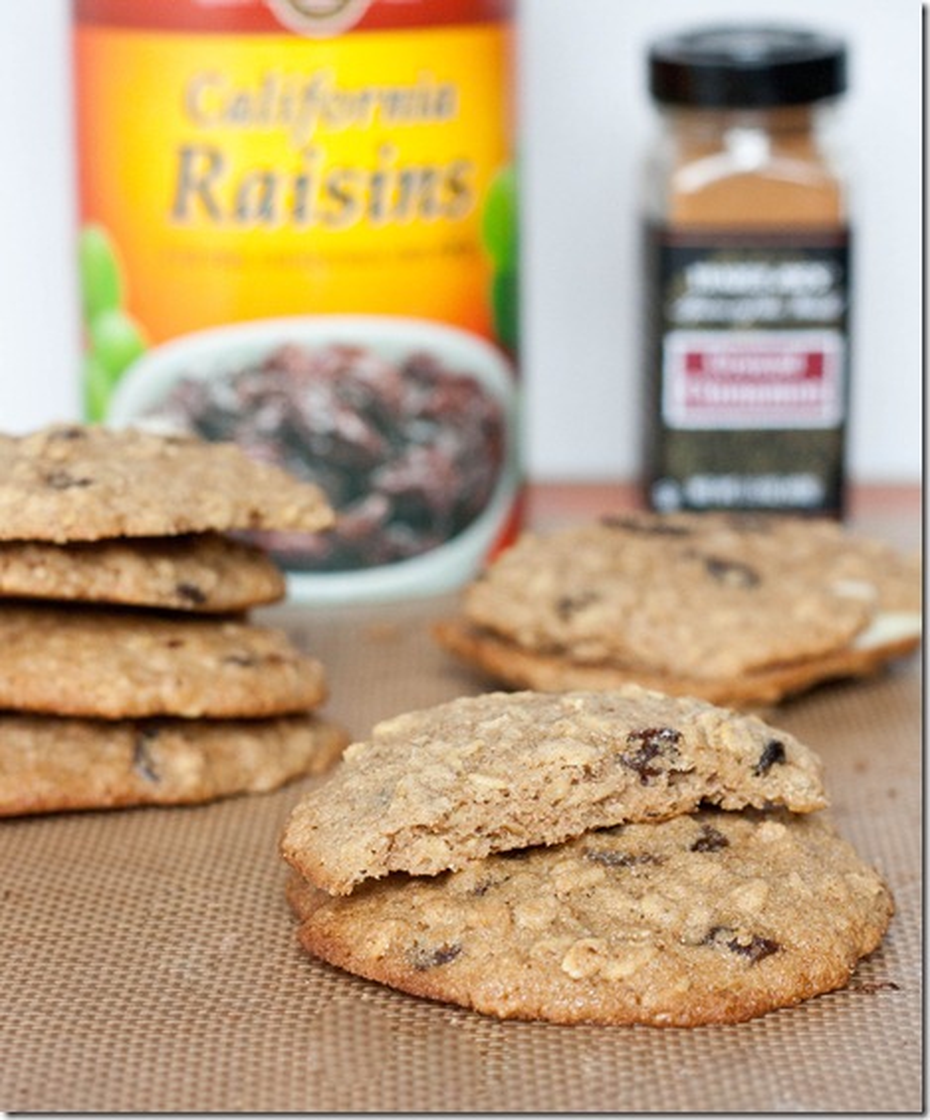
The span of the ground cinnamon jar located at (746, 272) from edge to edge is 4 cm.
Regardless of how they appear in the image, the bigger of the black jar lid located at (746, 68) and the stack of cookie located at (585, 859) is the stack of cookie.
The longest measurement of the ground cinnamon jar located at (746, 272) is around 9 cm.
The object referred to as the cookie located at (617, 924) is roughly 8 cm long.
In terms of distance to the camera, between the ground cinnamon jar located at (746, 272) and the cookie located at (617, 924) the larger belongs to the ground cinnamon jar.
